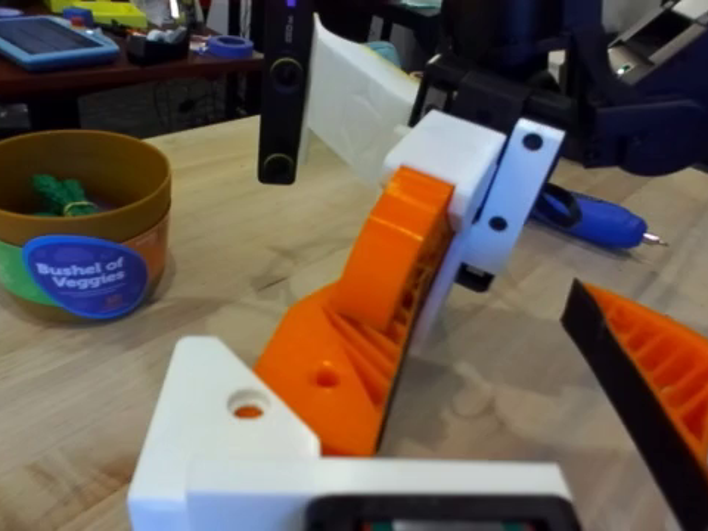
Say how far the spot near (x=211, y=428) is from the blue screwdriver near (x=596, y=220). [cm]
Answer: 55.4 cm
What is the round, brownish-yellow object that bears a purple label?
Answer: A toy bushel basket
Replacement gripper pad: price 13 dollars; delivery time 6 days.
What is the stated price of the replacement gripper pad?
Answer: The stated price of the replacement gripper pad is 13 dollars.
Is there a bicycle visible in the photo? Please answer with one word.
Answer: No
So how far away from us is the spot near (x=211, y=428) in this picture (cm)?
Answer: 10.8 cm
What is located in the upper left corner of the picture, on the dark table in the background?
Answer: It is a flat, light blue-framed object with a dark panel.
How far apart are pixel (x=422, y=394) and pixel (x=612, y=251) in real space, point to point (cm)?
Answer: 33.4 cm
